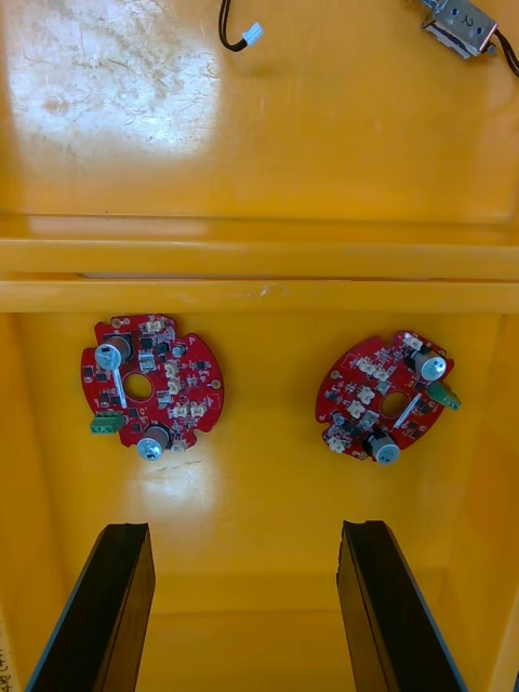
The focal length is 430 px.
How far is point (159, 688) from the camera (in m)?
0.30
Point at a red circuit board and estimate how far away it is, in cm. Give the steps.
Position in the image: (383, 371)
Endpoints: (315, 411), (429, 383)
Apparent size = sqrt((429 - 315)**2 + (411 - 383)**2) = 117 px
True size ~ 7.5 cm
Depth = focal length * true size / apparent size = 430 * 7.5 / 117 = 27.6 cm
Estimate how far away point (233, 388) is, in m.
0.28
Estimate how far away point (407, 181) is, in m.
0.24
